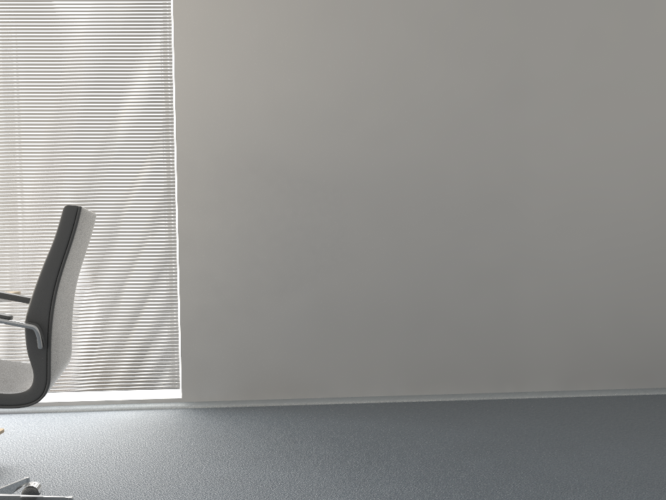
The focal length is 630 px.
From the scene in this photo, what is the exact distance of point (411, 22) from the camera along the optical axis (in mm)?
3557

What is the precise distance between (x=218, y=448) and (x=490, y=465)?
1.19m

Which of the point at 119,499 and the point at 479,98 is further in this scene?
the point at 479,98

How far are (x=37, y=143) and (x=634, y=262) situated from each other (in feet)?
11.4

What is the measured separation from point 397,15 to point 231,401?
7.81 feet

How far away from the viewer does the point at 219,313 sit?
3543 millimetres

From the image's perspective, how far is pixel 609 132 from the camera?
3602mm

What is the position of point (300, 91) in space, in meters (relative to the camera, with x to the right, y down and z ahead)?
(-0.18, -0.90, 3.54)

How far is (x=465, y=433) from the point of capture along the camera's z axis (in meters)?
2.96

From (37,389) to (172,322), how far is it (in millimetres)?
1750

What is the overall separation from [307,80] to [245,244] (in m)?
0.99

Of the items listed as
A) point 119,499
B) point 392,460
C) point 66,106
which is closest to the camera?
point 119,499

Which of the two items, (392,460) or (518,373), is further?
(518,373)

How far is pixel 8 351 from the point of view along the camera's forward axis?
358cm

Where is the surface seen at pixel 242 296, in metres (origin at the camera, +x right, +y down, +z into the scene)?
(-0.51, 0.26, 3.55)

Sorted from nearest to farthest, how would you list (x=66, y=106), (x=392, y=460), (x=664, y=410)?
1. (x=392, y=460)
2. (x=664, y=410)
3. (x=66, y=106)

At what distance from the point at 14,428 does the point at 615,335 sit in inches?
130

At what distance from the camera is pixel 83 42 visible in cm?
357

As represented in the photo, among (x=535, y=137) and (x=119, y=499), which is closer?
(x=119, y=499)

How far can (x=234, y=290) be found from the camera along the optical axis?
3545 mm

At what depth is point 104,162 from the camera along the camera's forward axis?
3.58m

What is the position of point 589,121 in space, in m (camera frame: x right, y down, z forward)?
(1.48, -0.74, 3.60)

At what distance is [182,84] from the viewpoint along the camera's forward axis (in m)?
3.52
